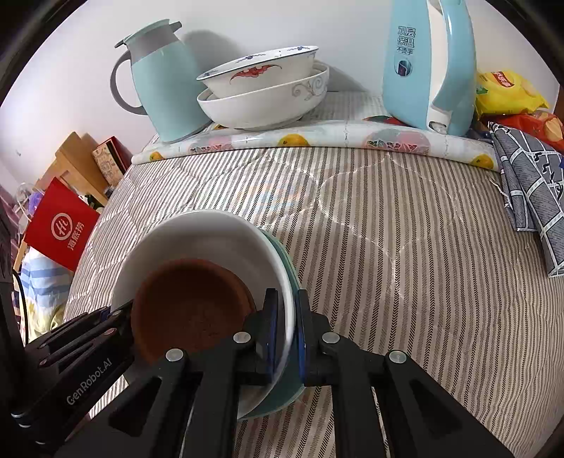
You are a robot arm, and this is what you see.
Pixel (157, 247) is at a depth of 0.131 m.
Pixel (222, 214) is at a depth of 0.123 m.
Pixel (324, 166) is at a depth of 0.231 m.
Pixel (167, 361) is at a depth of 0.060 m.
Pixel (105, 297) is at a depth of 0.210 m.
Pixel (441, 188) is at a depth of 0.187 m.
